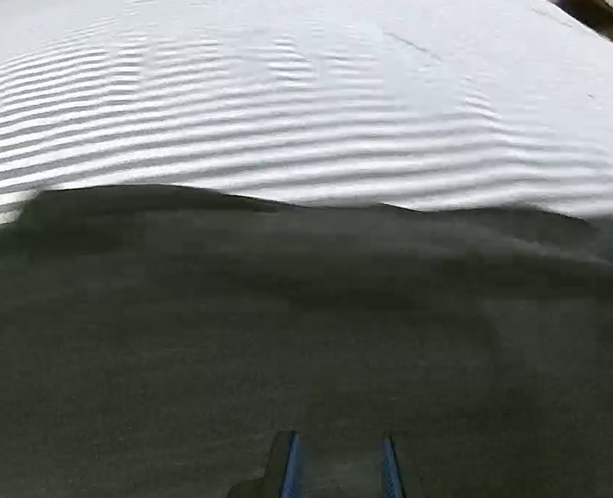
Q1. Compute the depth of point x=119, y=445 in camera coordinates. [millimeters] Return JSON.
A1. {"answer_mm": 144}

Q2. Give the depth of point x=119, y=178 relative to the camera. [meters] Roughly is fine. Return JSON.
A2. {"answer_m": 0.24}

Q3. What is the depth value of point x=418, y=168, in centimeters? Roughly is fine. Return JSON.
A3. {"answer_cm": 27}

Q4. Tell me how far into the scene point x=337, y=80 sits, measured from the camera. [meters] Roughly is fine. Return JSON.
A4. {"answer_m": 0.35}

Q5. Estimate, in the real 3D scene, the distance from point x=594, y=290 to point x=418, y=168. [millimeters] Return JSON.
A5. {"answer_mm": 129}

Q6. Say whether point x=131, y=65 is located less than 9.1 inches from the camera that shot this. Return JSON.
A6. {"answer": false}

